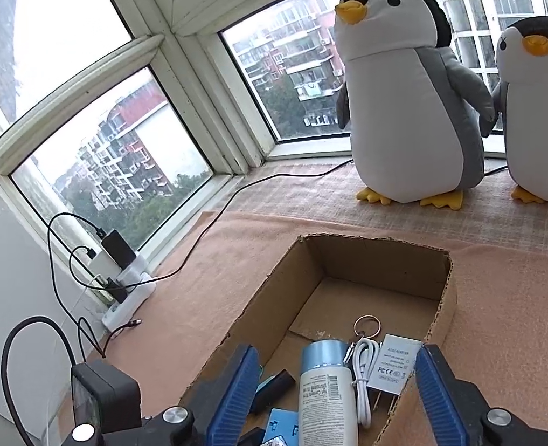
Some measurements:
Less than 10 inches from the camera: is that where the point at 231,68 is? Answer yes or no. no
Less than 10 inches from the camera: is that where the point at 242,290 is? Answer yes or no. no
Less than 30 inches from the camera: is that where the point at 397,245 is? Answer yes or no. yes
